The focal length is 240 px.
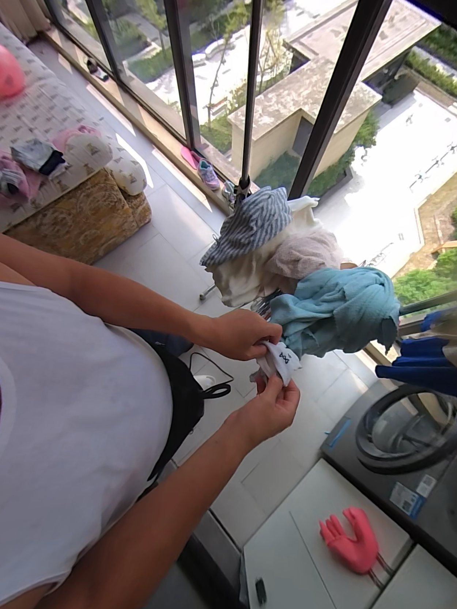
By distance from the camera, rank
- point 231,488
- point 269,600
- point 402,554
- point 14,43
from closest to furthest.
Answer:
point 402,554, point 269,600, point 231,488, point 14,43

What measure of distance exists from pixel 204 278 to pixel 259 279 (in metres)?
0.697

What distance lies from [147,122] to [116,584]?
2.310 m

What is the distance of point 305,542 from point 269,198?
53.07 inches

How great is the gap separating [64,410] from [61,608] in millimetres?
197

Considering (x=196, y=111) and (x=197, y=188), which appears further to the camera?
(x=196, y=111)

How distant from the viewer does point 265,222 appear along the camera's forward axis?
81.2 centimetres

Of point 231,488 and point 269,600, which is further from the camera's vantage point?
point 231,488

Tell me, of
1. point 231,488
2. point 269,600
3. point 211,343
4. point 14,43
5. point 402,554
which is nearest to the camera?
point 211,343

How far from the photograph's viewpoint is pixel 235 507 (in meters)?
1.239

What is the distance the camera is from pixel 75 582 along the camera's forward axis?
25.8 cm

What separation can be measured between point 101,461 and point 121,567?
0.487 feet

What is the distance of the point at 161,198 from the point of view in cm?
170.2

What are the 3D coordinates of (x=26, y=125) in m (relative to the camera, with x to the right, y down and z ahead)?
(-1.129, -0.997, 1.324)

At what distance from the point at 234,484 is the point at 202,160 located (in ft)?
6.491

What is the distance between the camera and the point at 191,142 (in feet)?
5.427

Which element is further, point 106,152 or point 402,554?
point 106,152

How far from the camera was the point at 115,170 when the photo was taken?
1.270 meters

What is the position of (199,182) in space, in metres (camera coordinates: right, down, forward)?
(-0.203, -0.862, 1.677)

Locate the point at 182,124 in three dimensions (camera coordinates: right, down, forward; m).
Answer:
(-0.319, -1.243, 1.635)

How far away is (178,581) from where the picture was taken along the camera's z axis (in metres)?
1.197

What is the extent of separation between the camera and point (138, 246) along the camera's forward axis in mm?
1579

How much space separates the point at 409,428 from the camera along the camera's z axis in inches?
43.04
